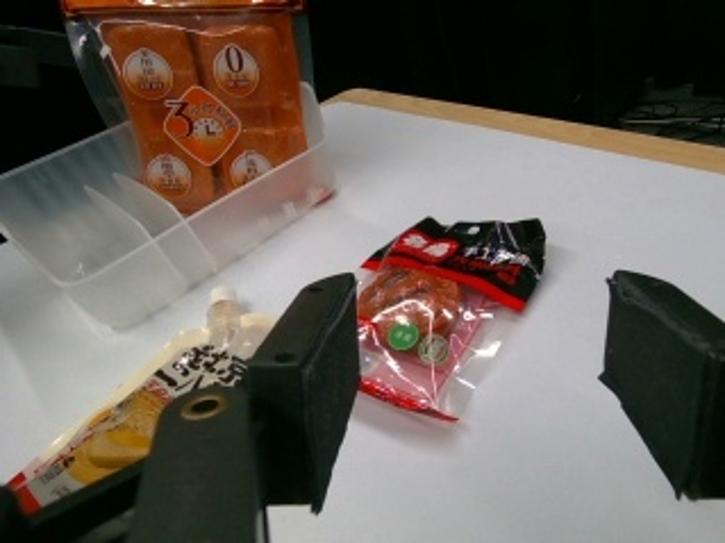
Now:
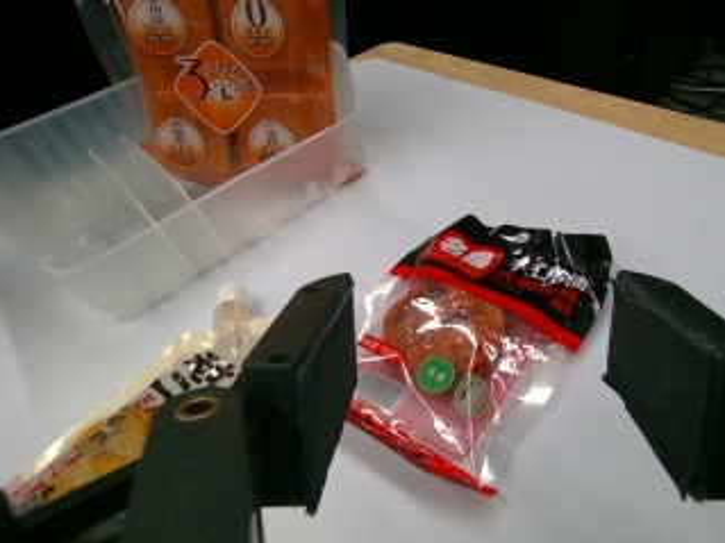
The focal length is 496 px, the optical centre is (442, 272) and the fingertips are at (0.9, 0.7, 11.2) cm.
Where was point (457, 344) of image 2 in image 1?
[420, 312]
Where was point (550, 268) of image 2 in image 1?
[497, 250]
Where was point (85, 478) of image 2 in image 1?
[103, 449]
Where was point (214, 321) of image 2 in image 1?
[208, 319]
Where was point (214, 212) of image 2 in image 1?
[203, 230]
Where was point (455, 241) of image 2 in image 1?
[417, 238]
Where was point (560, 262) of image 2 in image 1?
[504, 245]
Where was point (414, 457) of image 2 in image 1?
[386, 399]
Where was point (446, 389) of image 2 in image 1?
[412, 346]
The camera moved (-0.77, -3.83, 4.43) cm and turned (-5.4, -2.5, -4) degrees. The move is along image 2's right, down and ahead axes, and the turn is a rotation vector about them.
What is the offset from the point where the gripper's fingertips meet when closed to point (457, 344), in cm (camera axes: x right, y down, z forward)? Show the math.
In image 1: (420, 312)
Lens distortion: small
Corrected for the turn = (420, 312) rotated by (5.4, 2.5, 4) degrees = (441, 264)
Parallax in y = 264 − 344 = -80 px
Pixels from centre = 264 − 272 = -8 px
Depth = (focal length × move down − pixels from centre × move ahead) ÷ parallax = (496 × (-3.83) − (-8) × 4.43) ÷ (-80) = (-1899.68 − (-35.44)) ÷ (-80) = -1864.24 ÷ (-80) = 23.3 cm
Right of the camera = (x − centre x) × depth ÷ focal length = (457 − 442) × 23.3 ÷ 496 = 0.7 cm
Down from the camera = (y − centre y) × depth ÷ focal length = (344 − 272) × 23.3 ÷ 496 = 3.4 cm
Offset = (right, down, depth) − fingertips = (0.7, 3.4, 23.3) − (0.9, 0.7, 11.2) = (-0.2, 2.7, 12.1) cm
Between the fingers? no
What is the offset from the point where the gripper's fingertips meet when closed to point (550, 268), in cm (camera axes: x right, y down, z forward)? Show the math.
In image 1: (497, 250)
Lens distortion: small
Corrected for the turn = (497, 250) rotated by (5.4, 2.5, 4) degrees = (523, 207)
Parallax in y = 207 − 268 = -61 px
Pixels from centre = 207 − 272 = -65 px
Depth = (focal length × move down − pixels from centre × move ahead) ÷ parallax = (496 × (-3.83) − (-65) × 4.43) ÷ (-61) = (-1899.68 − (-287.95)) ÷ (-61) = -1611.73 ÷ (-61) = 26.4 cm
Right of the camera = (x − centre x) × depth ÷ focal length = (550 − 442) × 26.4 ÷ 496 = 5.7 cm
Down from the camera = (y − centre y) × depth ÷ focal length = (268 − 272) × 26.4 ÷ 496 = -0.2 cm
Offset = (right, down, depth) − fingertips = (5.7, -0.2, 26.4) − (0.9, 0.7, 11.2) = (4.8, -0.9, 15.2) cm
Between the fingers? no
